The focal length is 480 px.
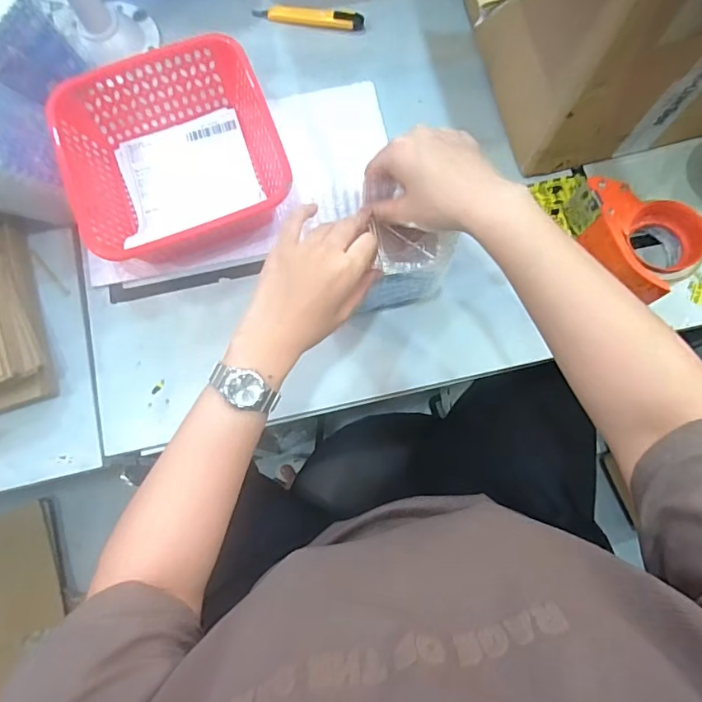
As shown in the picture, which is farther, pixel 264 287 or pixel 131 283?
pixel 131 283

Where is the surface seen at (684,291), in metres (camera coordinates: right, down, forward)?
(0.380, -0.066, 0.551)

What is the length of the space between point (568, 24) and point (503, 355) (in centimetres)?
30.4

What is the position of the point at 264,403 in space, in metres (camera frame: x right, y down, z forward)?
(-0.061, 0.039, 0.341)

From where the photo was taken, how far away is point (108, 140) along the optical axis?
601 mm

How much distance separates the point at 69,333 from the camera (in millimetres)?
560

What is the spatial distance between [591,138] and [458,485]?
0.409 metres

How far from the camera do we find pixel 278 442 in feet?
4.047

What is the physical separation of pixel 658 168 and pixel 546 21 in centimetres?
24.6

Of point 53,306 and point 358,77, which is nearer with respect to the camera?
point 53,306

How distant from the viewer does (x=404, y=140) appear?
0.372 m

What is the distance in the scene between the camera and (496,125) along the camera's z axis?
61.6 cm

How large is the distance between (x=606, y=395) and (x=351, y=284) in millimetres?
197

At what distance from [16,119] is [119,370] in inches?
10.94

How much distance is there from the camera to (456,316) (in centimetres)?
55.3

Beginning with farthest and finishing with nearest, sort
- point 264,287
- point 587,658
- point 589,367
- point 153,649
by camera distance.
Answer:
point 264,287
point 589,367
point 153,649
point 587,658

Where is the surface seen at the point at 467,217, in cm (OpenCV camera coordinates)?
(8.3, -9.3, 34.8)

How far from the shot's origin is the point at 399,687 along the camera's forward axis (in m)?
0.193

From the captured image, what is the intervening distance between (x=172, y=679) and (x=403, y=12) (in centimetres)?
75.9

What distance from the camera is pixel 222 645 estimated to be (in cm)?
26.3

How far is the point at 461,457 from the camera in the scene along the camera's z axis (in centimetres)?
55.8

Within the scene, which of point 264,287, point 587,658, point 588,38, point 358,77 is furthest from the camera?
point 358,77

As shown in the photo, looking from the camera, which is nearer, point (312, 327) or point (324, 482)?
point (312, 327)
